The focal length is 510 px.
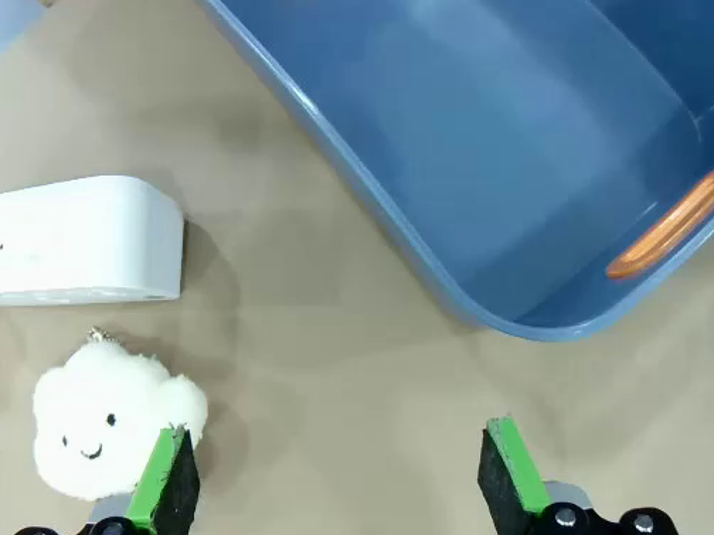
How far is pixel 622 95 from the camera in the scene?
0.831 feet

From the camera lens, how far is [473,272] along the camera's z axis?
242mm

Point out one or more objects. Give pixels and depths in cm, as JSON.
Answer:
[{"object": "smiling cloud plush", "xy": [108, 419], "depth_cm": 20.8}]

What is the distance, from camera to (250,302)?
9.96 inches

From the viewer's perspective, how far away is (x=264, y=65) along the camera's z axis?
0.602ft

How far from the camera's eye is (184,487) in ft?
0.401

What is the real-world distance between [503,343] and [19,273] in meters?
0.226

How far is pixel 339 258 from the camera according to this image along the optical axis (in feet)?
0.832

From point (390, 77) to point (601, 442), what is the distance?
8.63 inches

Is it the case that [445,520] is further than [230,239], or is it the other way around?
[230,239]

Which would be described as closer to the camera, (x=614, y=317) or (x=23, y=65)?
(x=614, y=317)

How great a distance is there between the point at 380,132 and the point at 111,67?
18.1cm

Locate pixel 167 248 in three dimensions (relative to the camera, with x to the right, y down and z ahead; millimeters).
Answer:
(-87, -10, 226)

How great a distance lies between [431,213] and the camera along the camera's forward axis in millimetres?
249

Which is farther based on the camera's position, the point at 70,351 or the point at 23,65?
the point at 23,65

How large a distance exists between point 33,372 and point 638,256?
0.315 meters

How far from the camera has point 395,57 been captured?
266 mm

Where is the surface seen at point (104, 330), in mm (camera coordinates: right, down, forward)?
(-137, 33, 255)
